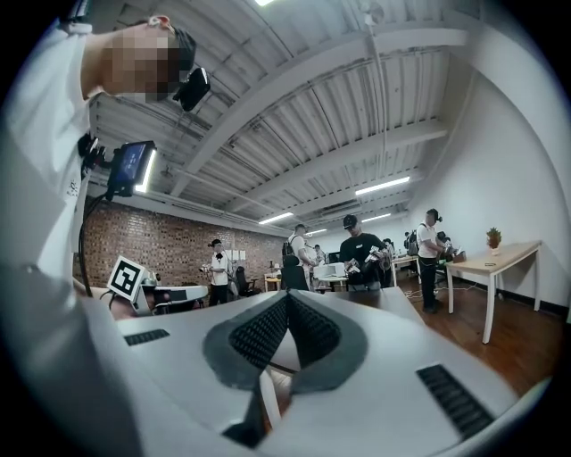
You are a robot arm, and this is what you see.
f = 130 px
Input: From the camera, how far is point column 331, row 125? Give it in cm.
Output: 171
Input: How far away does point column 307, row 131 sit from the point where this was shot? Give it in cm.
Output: 182
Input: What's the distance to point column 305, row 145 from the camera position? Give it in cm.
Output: 209
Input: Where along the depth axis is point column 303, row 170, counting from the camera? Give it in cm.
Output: 248
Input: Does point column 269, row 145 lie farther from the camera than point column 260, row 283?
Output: No.
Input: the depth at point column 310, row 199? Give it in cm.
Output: 415
